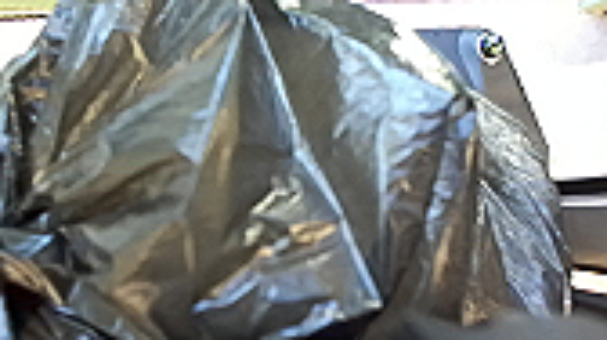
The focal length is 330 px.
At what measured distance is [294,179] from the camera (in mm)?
145

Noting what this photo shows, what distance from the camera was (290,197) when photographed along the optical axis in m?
0.144

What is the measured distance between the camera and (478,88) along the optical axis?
55.6cm

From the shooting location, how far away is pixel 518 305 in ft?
0.448

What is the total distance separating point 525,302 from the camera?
138mm

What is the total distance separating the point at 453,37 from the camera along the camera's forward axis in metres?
0.575
